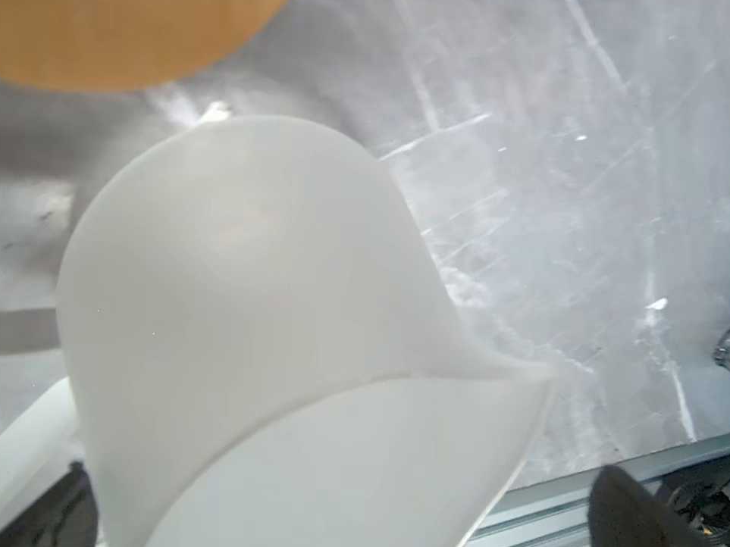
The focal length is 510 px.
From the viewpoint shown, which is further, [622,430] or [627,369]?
[622,430]

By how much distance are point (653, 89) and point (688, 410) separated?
25.0cm

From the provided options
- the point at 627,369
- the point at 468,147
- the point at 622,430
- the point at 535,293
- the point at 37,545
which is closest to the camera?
the point at 37,545

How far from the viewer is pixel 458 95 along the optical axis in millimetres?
161

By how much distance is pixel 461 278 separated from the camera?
8.15 inches

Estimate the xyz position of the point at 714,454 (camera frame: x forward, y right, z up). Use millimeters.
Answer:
(424, 269, -127)

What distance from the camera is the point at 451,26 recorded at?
0.483ft

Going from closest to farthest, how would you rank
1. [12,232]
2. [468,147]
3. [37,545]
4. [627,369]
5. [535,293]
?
[37,545]
[12,232]
[468,147]
[535,293]
[627,369]

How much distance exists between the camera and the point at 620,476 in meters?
0.094

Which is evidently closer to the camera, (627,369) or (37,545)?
(37,545)

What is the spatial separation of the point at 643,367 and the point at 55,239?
304 millimetres

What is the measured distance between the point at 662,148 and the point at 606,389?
0.461 feet

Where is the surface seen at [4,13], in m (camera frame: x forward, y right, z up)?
(0.084, -0.064, 0.043)

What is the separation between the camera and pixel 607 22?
0.556 feet

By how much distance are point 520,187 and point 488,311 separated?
0.056 m

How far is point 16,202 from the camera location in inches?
4.97

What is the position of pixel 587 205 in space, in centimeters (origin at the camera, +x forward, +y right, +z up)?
(21.5, 9.2, 2.8)

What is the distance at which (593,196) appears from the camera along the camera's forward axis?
0.699 feet

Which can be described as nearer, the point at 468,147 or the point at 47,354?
the point at 47,354

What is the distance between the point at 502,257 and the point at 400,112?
8.1 cm

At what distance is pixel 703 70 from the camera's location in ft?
0.657

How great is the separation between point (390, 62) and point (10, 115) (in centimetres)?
10.0

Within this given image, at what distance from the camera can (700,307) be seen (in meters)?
0.298
